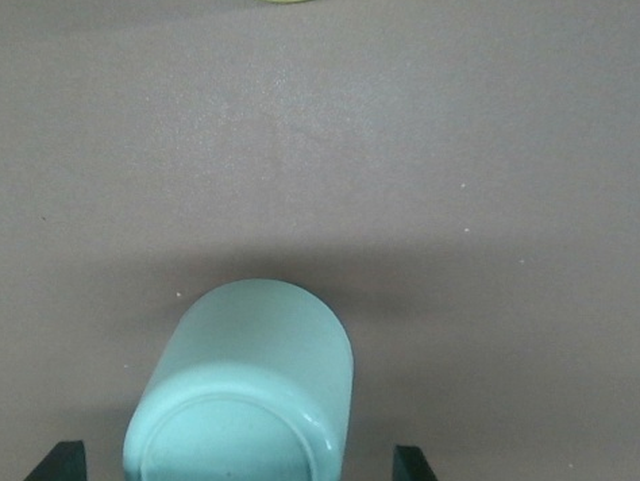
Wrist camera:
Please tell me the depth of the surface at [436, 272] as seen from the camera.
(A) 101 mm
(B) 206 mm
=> (B)
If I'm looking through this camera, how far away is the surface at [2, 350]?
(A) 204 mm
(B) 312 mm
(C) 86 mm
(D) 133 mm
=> (A)
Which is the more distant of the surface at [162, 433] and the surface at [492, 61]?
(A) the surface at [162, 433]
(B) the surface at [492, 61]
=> (B)
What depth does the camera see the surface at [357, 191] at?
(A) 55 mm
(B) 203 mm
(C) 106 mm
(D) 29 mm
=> (B)
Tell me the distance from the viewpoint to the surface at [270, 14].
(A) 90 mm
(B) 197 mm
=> (B)
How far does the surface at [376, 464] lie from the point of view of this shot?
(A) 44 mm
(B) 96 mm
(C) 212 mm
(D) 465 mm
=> (C)
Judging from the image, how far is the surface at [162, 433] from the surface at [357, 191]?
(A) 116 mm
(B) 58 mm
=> (A)
